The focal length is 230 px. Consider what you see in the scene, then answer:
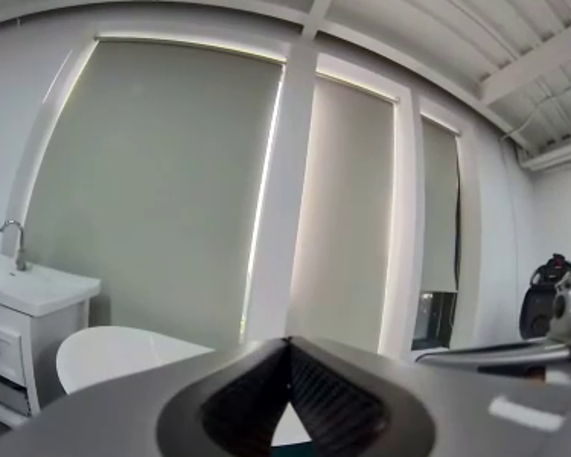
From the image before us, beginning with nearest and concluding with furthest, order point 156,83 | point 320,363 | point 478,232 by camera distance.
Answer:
1. point 320,363
2. point 156,83
3. point 478,232

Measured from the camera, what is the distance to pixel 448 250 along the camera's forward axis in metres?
1.747

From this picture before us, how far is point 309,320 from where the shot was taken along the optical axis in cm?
137.4

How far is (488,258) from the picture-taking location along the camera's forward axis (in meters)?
1.650

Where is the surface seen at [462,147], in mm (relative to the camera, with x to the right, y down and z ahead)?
(1751, -805, 1862)

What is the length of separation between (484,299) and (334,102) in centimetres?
211.1

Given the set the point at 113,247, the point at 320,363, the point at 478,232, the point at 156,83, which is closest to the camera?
the point at 320,363

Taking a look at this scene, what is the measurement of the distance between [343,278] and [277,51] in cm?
167.9

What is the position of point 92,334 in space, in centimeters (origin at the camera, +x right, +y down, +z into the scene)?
(-77.6, 42.8, 70.5)

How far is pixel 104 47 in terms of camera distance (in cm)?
117.7

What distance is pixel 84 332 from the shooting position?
0.670m

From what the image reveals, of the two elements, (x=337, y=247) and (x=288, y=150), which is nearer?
(x=288, y=150)

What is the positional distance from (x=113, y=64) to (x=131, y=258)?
1404 millimetres

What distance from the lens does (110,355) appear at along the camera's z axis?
72.3 cm

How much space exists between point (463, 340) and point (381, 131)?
1933 millimetres

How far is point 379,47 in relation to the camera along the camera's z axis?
1359mm

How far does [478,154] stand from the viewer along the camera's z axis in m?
1.735

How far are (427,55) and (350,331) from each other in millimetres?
2241

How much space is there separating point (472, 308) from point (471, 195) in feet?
3.319

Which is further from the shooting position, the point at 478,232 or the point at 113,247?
the point at 478,232

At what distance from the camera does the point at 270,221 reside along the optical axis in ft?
4.070

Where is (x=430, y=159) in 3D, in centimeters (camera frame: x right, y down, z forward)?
(127.3, -60.9, 177.0)
